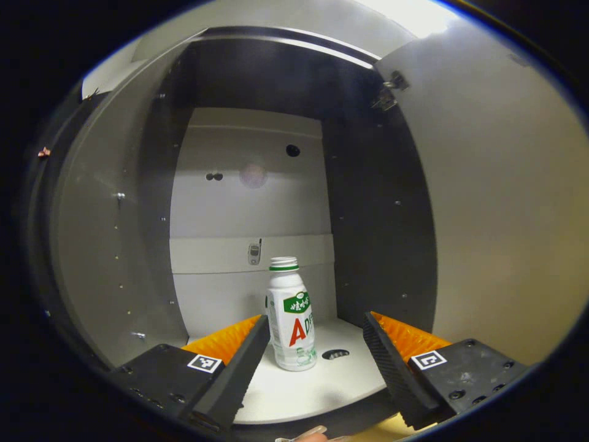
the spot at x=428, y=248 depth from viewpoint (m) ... 0.211
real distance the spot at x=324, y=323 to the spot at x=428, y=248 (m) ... 0.327
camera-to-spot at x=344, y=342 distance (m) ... 0.303
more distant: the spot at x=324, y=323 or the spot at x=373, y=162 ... spot at x=324, y=323
